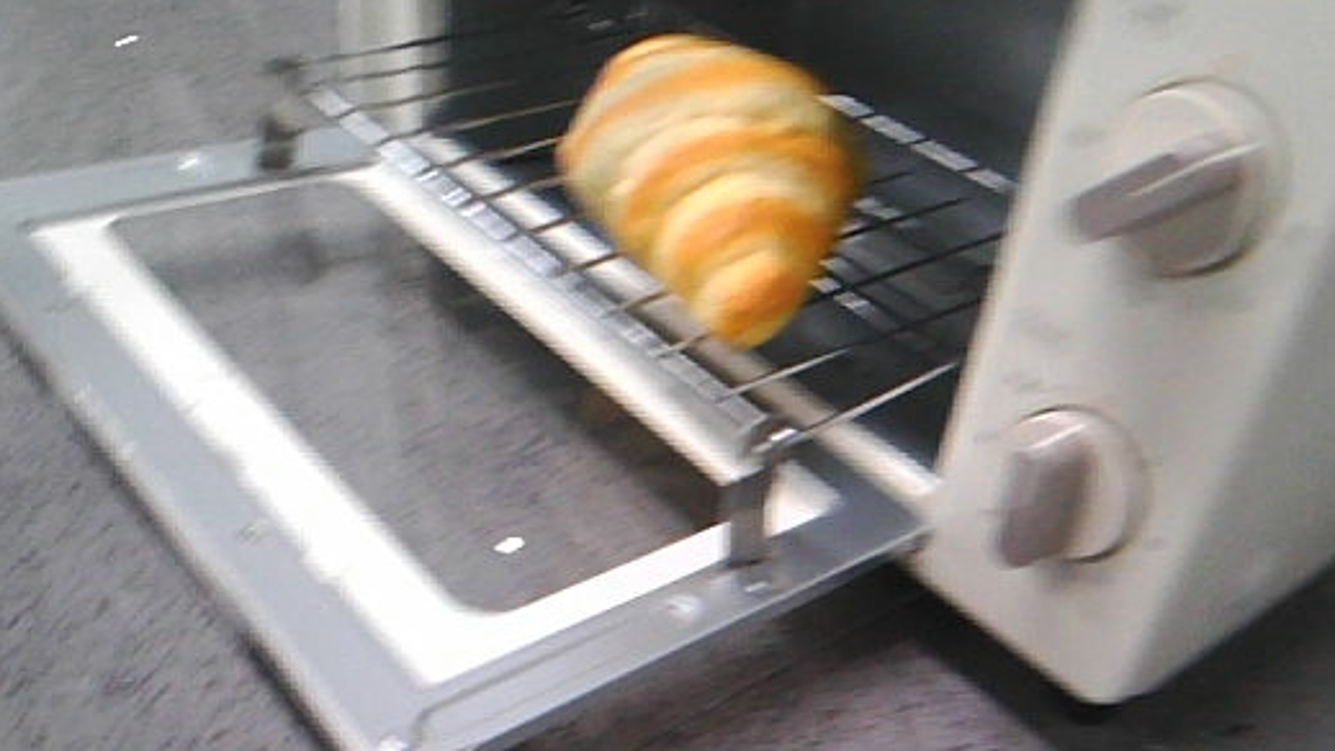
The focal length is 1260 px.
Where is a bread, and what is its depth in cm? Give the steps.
Position in the image: (706, 150)
Opposite edges: (635, 258), (808, 74)
Apparent size = √((808 − 635)² + (258 − 74)²) = 253 px
True size ≈ 7.0 cm
Distance from the camera = focal length × true size / apparent size = 1260 × 7.0 / 253 = 34.9 cm
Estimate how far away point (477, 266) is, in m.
0.41
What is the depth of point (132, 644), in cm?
30.2
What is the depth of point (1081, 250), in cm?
27.0
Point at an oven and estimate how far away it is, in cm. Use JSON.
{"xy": [1184, 286], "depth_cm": 25.6}
